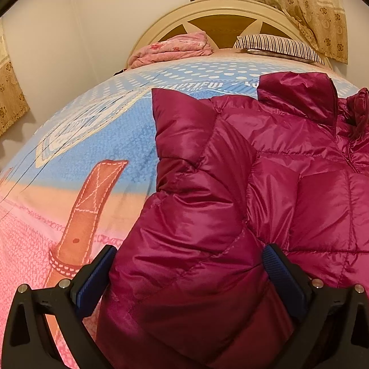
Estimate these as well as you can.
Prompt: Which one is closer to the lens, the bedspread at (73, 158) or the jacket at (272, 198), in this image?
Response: jacket

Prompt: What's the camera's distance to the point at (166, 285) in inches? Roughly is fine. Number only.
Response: 3

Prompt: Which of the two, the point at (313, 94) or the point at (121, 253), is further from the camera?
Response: point at (313, 94)

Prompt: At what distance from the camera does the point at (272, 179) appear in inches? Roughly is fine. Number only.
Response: 4

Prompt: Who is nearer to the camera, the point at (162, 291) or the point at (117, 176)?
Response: point at (162, 291)

